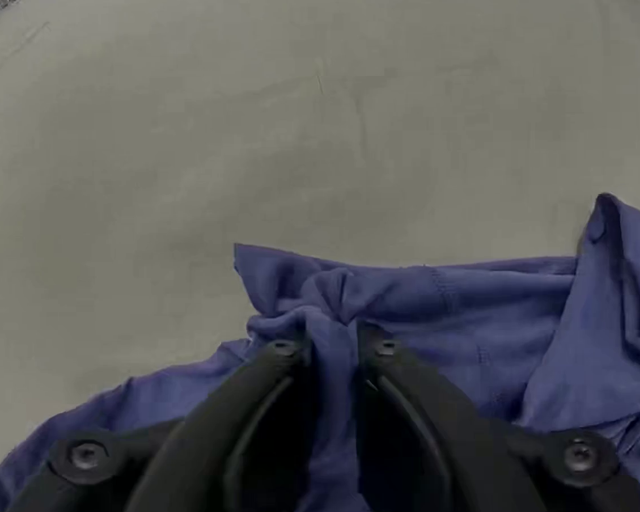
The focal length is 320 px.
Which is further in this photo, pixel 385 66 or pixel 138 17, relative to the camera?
pixel 138 17

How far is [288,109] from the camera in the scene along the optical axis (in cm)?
22.2

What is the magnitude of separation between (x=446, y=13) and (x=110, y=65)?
37.2 centimetres

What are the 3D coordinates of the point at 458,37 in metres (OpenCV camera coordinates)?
(0.137, -0.207, 0.244)

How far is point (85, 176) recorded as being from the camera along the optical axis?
0.218 metres

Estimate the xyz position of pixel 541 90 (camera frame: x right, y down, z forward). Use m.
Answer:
(0.204, -0.140, 0.220)

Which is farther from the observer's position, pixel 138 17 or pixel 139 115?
pixel 138 17

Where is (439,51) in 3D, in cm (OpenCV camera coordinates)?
(11.0, -18.1, 23.8)

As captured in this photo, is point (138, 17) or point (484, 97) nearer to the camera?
point (484, 97)

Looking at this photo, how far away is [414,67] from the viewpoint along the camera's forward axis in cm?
23.3

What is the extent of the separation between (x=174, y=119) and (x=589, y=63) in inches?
16.95

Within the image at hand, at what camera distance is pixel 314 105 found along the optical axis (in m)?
0.222

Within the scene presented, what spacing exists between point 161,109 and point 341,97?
0.493 ft

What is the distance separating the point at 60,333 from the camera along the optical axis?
0.181m

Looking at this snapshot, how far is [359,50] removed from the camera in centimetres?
23.8

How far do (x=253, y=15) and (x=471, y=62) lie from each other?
9.09 inches

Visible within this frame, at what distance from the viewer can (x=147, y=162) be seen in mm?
216

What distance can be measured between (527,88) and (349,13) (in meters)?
0.192

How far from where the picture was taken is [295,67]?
0.767 feet

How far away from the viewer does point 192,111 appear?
22.6 centimetres

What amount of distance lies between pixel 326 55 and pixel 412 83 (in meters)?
0.077
